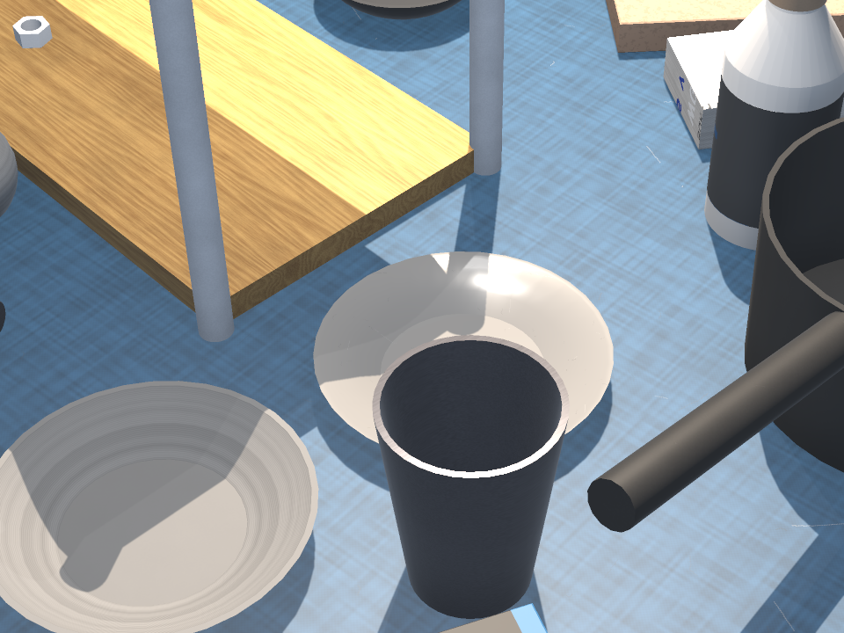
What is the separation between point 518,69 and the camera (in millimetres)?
1016

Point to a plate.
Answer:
(152, 510)

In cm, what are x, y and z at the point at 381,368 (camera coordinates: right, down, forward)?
(-2.0, 2.6, 82.8)

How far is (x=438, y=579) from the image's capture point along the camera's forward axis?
0.70 meters

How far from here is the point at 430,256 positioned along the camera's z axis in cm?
86.7

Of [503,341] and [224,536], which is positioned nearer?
[503,341]

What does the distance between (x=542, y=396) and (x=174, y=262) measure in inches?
10.14

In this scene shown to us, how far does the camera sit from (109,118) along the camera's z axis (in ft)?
3.15

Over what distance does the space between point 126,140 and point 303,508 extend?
0.30 meters

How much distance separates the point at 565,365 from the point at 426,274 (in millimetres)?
91

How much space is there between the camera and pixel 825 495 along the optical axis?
76.9 cm

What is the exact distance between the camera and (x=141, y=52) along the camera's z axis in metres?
1.01

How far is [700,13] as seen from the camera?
1.02 metres

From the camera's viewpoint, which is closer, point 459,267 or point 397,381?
point 397,381

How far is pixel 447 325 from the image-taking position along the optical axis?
849mm

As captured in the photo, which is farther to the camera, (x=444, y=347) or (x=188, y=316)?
(x=188, y=316)

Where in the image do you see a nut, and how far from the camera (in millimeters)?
[32, 32], 1008 millimeters

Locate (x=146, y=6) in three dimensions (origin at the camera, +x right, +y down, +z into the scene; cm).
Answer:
(-17.0, -19.1, 104.5)

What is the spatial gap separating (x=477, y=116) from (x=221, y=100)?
0.514ft
